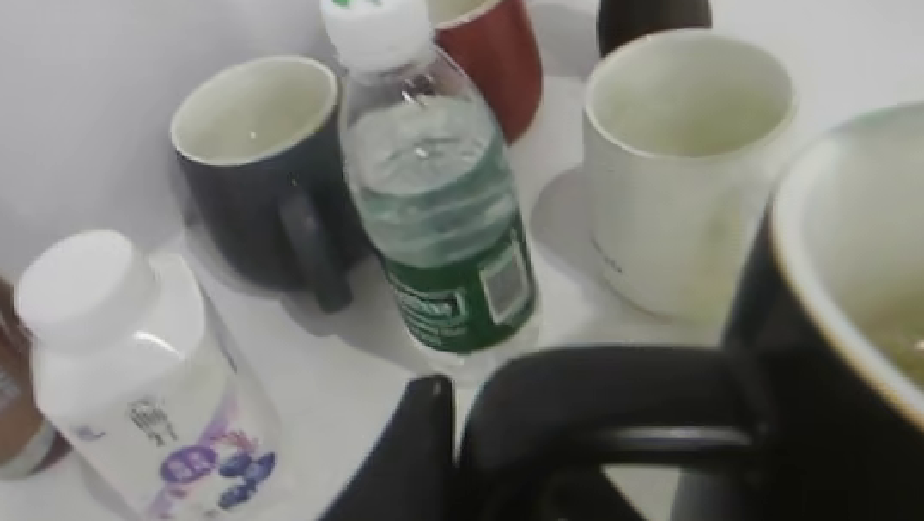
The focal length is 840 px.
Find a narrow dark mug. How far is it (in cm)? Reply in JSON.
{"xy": [260, 165], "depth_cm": 35.3}
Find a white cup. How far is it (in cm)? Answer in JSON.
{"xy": [684, 165], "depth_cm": 30.2}
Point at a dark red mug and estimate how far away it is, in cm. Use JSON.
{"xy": [483, 26], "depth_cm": 41.2}
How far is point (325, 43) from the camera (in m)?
0.479
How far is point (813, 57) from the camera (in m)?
0.454
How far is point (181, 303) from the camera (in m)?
0.284
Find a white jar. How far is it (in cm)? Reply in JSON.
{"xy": [139, 380], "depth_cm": 27.0}
